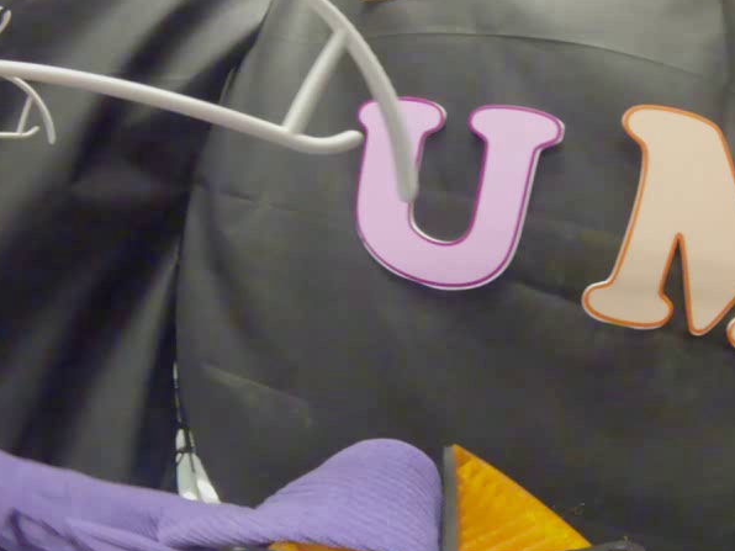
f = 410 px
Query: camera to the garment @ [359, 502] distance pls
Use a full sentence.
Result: The range from the camera to the garment @ [359, 502] is 0.091 m.
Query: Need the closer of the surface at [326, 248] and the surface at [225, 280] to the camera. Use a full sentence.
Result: Comparing the surface at [326, 248] with the surface at [225, 280], the nearer to the camera is the surface at [326, 248].
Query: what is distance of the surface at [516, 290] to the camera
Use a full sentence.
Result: The surface at [516, 290] has a depth from the camera of 0.483 m.
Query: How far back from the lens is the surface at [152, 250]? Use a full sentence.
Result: The surface at [152, 250] has a depth from the camera of 0.726 m.
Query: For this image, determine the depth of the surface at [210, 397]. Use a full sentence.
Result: The camera sees the surface at [210, 397] at a depth of 0.770 m.
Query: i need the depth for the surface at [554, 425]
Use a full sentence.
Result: The surface at [554, 425] sits 0.461 m from the camera.
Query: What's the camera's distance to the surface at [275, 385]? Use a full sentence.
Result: The surface at [275, 385] appears at a camera distance of 0.681 m.
